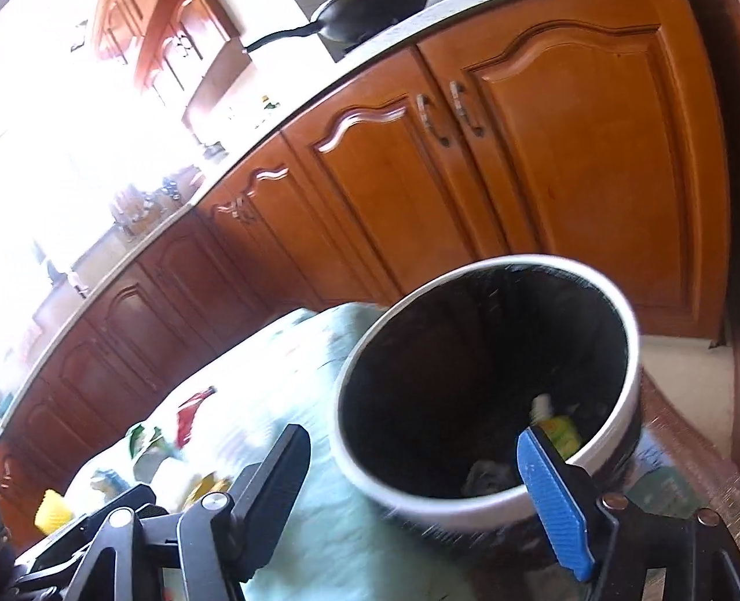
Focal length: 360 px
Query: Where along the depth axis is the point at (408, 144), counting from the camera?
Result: 26.1 inches
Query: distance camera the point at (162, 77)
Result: 52.5 inches
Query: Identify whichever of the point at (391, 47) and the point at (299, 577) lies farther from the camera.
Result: the point at (391, 47)
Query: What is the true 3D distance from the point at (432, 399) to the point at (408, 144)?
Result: 21.2 inches
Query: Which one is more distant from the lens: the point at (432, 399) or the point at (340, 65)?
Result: the point at (340, 65)
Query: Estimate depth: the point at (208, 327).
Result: 60.7 inches
